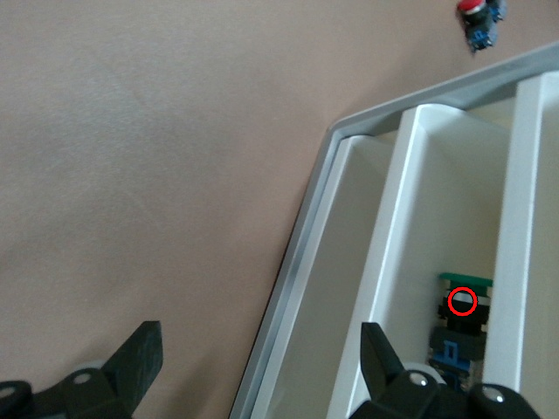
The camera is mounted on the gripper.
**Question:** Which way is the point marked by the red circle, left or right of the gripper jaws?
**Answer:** It's right for the point marked by the red circle.

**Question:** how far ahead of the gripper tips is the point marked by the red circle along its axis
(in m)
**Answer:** I'd say 0.061 meters.

